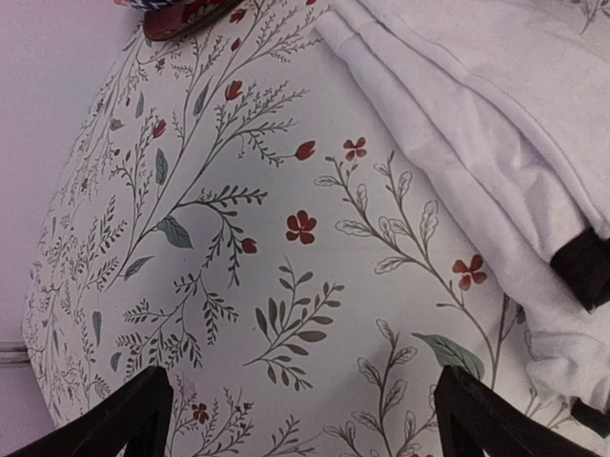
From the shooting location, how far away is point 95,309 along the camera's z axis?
23.5cm

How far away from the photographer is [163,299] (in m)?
0.193

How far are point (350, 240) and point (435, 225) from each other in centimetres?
3.8

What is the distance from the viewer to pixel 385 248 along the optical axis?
0.134 metres

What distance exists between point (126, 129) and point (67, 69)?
0.139 metres

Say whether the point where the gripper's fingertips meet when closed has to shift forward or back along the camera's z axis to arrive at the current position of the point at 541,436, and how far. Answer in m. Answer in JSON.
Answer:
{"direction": "back", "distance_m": 0.046}

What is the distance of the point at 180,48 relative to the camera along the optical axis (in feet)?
0.775

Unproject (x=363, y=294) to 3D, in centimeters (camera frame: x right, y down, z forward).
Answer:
(2.6, 3.0, 13.5)

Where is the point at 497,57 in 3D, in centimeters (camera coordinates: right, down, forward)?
(9.2, -7.9, 12.1)

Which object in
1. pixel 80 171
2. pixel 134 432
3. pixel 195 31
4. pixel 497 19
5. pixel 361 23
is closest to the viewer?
pixel 134 432

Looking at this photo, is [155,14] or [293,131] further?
[155,14]

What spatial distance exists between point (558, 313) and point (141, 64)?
36.2 centimetres

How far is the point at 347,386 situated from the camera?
13.1 centimetres

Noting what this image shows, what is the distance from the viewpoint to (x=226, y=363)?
16.3 centimetres

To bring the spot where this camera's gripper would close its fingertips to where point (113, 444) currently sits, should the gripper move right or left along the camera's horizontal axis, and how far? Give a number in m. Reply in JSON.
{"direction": "left", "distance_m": 0.046}

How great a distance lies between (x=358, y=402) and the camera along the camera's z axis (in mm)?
127

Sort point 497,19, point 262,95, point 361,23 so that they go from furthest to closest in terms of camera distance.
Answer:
point 262,95, point 361,23, point 497,19

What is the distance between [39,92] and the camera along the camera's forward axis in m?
0.256

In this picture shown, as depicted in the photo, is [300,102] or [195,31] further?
[195,31]

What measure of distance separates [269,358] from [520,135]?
0.510ft

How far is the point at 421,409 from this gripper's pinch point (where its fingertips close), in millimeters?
60

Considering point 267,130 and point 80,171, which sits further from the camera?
point 80,171

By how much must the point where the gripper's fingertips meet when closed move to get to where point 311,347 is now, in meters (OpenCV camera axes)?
(0.004, 0.005, 0.049)

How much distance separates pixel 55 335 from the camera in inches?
10.92

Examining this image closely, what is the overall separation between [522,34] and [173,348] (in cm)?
26.3

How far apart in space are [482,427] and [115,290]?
249 mm

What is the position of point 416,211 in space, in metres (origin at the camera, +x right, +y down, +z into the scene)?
(0.048, -0.005, 0.131)
